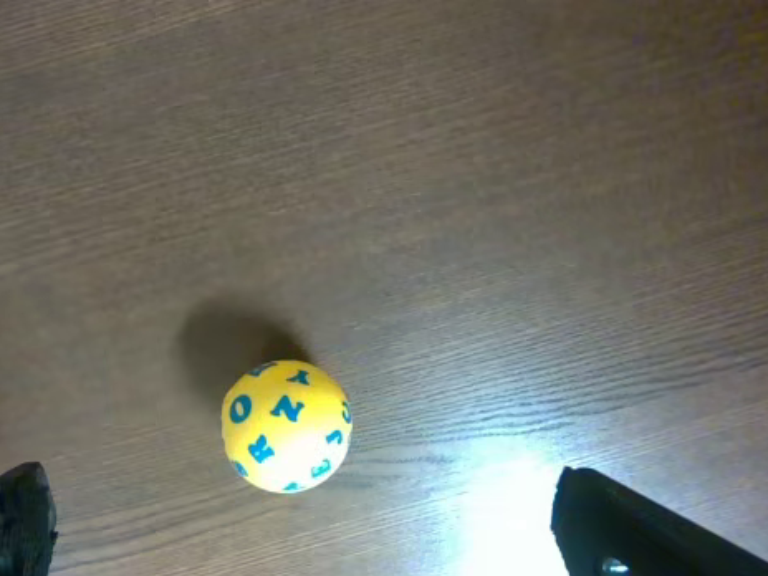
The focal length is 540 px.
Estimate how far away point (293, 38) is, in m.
0.28
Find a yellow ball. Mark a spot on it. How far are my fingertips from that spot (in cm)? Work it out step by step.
Where the fingertips would meet: pixel (308, 493), depth ~ 9.5 cm
Yellow ball: pixel (287, 411), depth ~ 24.7 cm
Forward = object depth - fingertip depth = 24.7 - 9.5 = 15.2 cm
Right of the fingertips ~ -1.0 cm
Down from the fingertips ~ 1.8 cm
Distance = sqrt(forward**2 + right**2 + down**2) = sqrt(15.2**2 + (-1.0)**2 + 1.8**2) = 15.3 cm
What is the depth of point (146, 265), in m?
0.29
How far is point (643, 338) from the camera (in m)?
0.32
